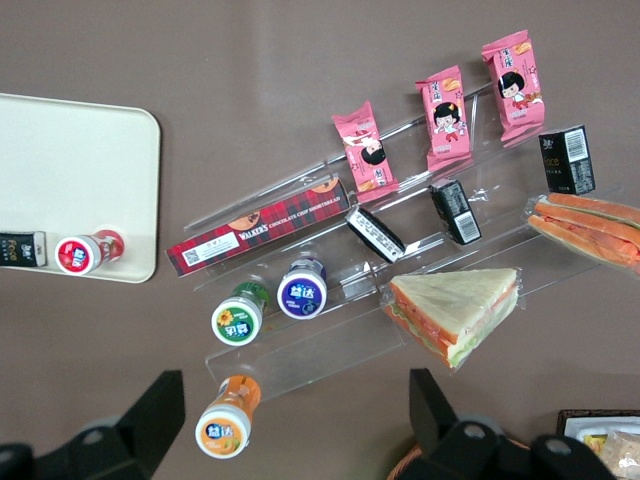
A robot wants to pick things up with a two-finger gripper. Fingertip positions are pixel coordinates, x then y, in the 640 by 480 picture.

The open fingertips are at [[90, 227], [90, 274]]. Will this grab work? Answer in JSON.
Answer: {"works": true}

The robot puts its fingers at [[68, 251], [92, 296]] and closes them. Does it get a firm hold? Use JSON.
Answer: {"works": false, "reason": "finger_hits_object"}

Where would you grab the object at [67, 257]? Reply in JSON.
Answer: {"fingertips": [[79, 227], [99, 275]]}

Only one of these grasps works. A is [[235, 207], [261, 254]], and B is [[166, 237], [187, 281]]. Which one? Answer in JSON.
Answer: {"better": "A", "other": "off_balance"}

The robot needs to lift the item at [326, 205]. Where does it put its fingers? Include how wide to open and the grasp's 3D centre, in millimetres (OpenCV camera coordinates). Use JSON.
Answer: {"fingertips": [[250, 202], [270, 247]], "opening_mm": 65, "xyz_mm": [-84, -20, 507]}

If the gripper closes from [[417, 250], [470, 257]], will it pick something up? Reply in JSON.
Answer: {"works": false, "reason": "misses"}

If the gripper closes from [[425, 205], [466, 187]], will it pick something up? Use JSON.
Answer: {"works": true}

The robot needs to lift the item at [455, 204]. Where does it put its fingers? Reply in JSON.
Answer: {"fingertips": [[432, 219], [471, 201]]}

